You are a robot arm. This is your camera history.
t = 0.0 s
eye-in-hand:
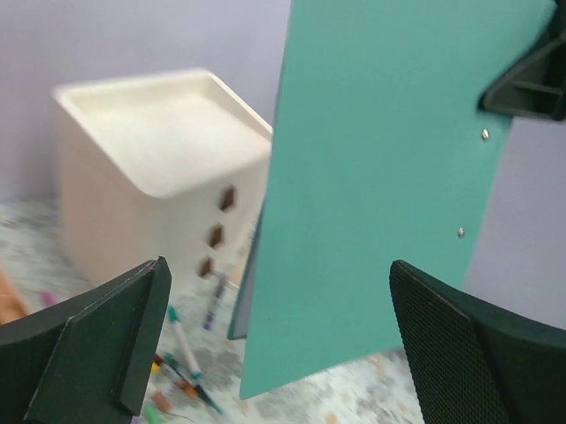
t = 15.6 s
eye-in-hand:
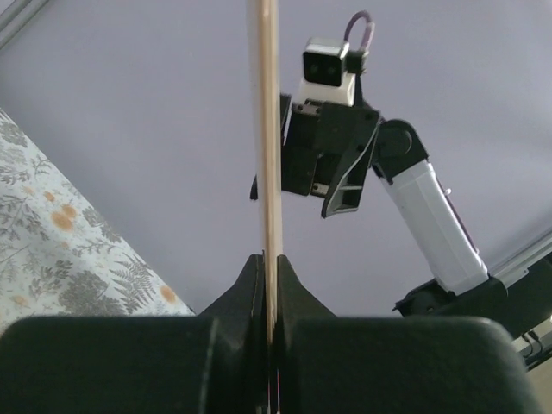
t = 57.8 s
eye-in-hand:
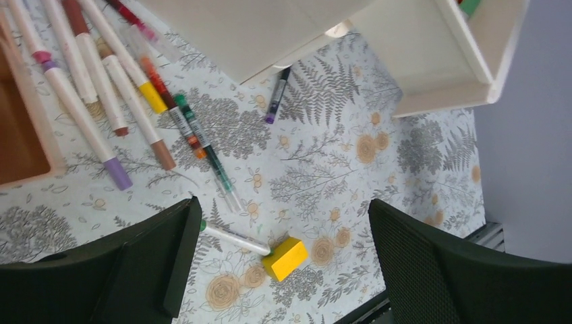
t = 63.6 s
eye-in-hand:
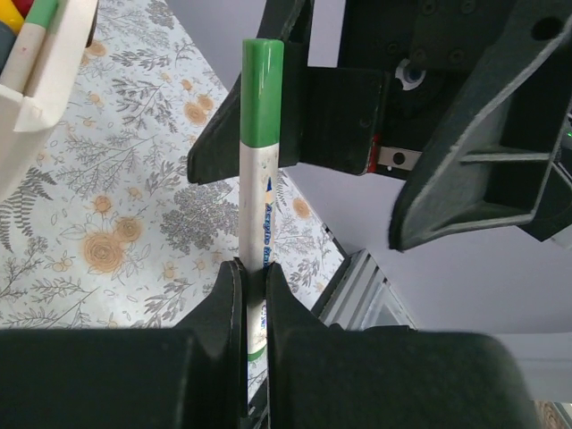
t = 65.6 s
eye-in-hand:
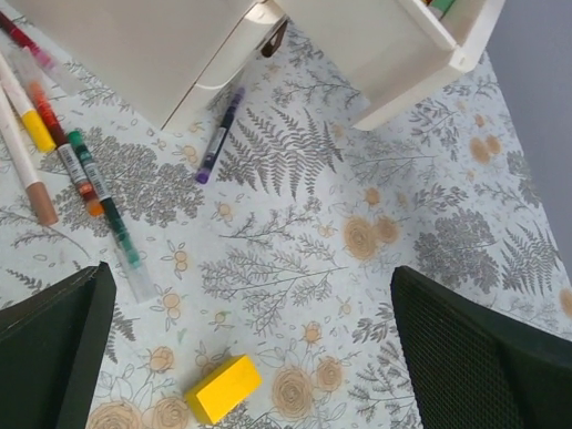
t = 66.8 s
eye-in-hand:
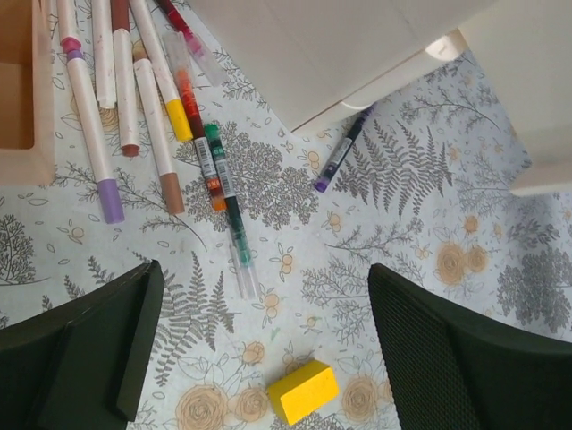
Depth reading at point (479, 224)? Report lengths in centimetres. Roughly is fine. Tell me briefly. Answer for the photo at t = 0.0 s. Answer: The distance between the lens and point (479, 224) is 34 cm.
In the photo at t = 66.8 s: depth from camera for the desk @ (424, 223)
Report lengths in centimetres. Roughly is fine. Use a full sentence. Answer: The estimated depth of the desk @ (424, 223) from the camera is 40 cm.
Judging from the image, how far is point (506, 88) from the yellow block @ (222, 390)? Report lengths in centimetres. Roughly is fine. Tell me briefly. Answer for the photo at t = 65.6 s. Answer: From point (506, 88) to the yellow block @ (222, 390) it is 69 cm.
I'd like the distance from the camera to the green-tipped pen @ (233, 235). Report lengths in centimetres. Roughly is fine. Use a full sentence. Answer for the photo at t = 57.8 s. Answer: Looking through the camera, the green-tipped pen @ (233, 235) is about 32 cm away.
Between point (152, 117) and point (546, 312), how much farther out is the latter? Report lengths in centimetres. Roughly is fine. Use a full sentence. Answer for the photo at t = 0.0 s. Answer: The depth of point (546, 312) minus the depth of point (152, 117) comes out to 25 cm.
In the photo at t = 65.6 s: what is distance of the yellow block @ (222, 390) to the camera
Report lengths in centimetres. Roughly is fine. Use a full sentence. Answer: The distance from the camera to the yellow block @ (222, 390) is 34 cm.
